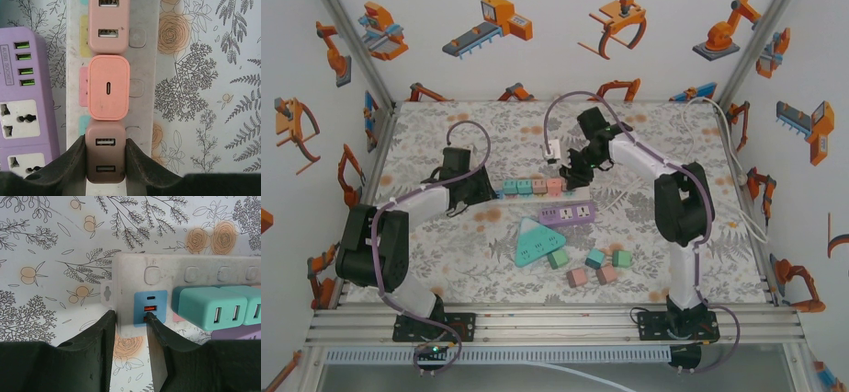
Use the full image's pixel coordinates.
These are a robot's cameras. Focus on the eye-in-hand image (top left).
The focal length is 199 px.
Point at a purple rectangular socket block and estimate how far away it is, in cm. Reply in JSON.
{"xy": [17, 96], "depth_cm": 17.3}
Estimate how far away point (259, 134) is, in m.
0.220
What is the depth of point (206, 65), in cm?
20.5
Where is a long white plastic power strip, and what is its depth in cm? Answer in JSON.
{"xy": [142, 57], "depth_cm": 16.7}
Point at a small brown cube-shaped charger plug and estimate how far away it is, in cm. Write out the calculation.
Position in the image: (106, 156)
Edge pixels: (105, 121), (105, 183)
Apparent span = 183 − 121 = 62 px
Actual span ≈ 4.0 cm
Distance from the camera = focal length × actual span / apparent span = 199 × 4.0 / 62 = 12.8 cm
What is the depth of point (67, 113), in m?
0.177
